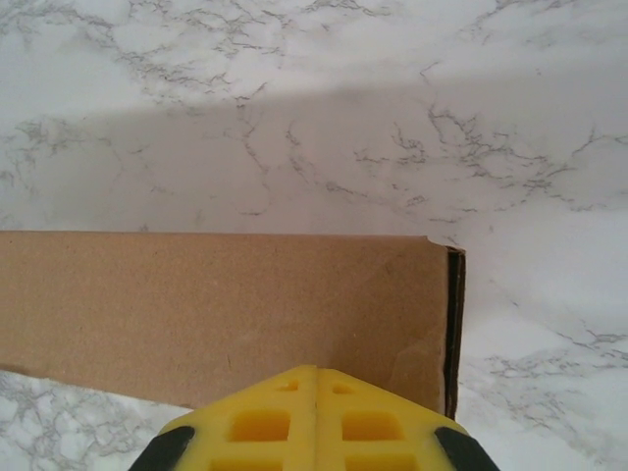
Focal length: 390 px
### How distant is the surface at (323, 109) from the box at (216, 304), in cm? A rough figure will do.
About 21 centimetres apart.

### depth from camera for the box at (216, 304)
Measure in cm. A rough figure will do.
The box at (216, 304) sits about 11 centimetres away.

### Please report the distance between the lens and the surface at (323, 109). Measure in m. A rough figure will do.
Its depth is about 0.28 metres.

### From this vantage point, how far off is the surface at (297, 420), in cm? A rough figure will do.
About 7 centimetres from the camera.

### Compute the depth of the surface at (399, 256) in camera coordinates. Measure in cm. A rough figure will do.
I'd say 9 centimetres.

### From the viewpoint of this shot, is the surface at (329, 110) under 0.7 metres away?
Yes

